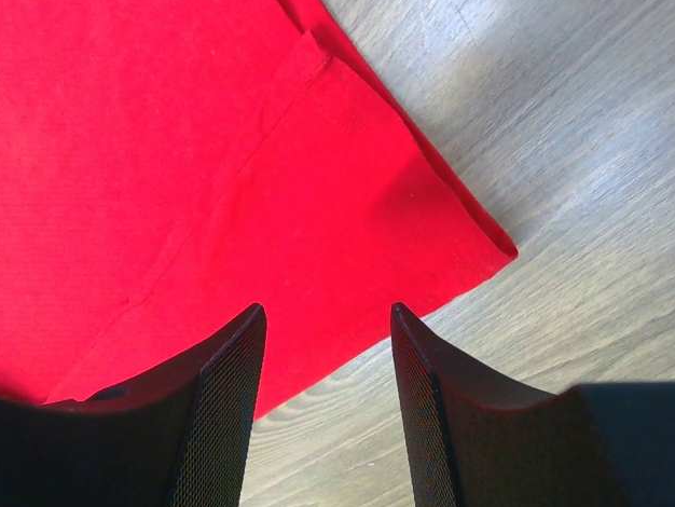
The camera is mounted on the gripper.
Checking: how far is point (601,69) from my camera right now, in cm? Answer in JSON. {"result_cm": 15.8}
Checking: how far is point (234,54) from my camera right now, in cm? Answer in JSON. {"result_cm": 19.4}
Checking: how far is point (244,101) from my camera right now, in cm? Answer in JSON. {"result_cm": 20.2}
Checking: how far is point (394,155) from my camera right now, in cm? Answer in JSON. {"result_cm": 19.1}
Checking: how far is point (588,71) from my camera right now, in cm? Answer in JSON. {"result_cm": 15.9}
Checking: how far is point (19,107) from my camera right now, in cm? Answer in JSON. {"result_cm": 24.0}
